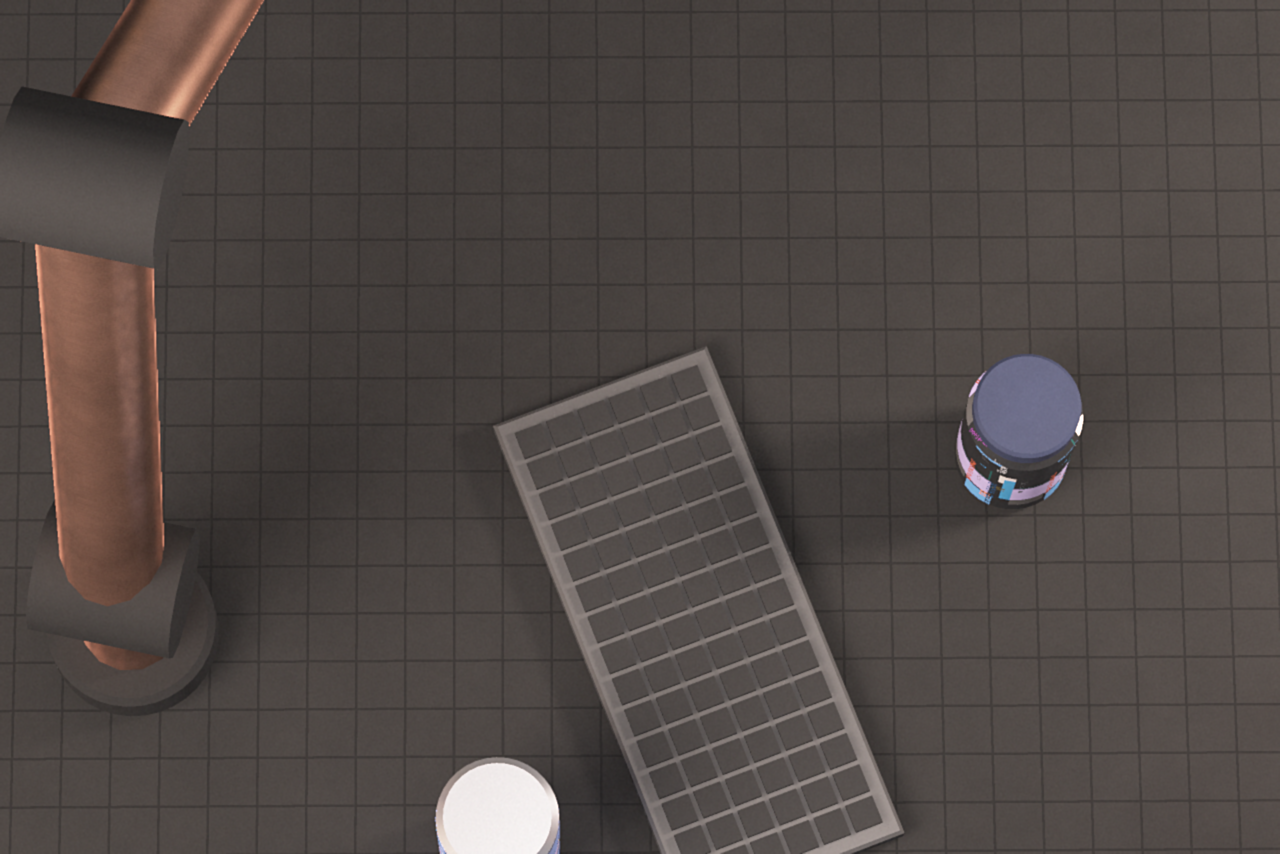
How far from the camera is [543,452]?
292.0cm

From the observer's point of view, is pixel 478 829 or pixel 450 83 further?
pixel 450 83

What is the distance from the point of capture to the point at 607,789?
2887 mm

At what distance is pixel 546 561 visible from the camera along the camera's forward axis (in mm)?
2909

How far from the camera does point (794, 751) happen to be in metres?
2.880

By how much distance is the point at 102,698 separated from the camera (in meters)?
2.863

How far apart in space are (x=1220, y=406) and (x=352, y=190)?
513mm

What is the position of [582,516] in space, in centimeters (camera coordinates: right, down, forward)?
(-3.2, 5.0, 291.2)

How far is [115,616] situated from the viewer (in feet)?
8.977

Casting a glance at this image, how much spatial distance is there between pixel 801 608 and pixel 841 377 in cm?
14.1

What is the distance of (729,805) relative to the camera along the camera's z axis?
286.8 centimetres

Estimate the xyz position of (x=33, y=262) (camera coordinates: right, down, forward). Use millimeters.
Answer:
(-348, -94, 2960)

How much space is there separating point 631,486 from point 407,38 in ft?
0.989

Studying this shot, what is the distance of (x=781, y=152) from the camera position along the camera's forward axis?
2.982 m

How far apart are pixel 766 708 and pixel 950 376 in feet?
0.735

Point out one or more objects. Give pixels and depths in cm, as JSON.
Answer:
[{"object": "keyboard", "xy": [695, 619], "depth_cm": 289.8}]
